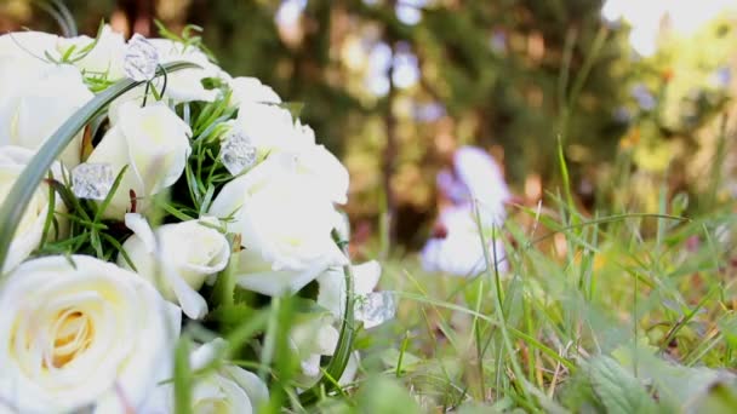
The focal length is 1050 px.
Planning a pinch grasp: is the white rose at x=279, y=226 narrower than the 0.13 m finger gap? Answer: yep
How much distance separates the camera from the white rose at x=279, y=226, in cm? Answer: 48.0
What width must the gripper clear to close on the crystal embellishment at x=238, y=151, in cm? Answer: 1.6
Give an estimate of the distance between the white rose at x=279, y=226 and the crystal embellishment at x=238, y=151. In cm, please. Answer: 4.4
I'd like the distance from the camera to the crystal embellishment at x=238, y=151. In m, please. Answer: 0.496
